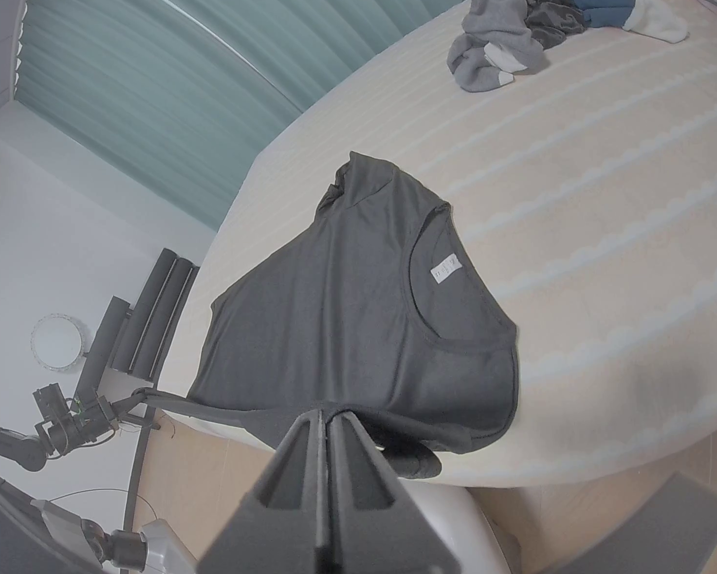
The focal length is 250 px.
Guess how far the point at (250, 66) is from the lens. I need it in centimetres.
Somewhere near 116.8 cm.
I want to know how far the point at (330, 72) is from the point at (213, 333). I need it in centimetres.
Best guess: 158.7 cm.
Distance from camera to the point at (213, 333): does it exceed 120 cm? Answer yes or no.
No.
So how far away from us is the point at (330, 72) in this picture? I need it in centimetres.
Somewhere near 123.3 cm.
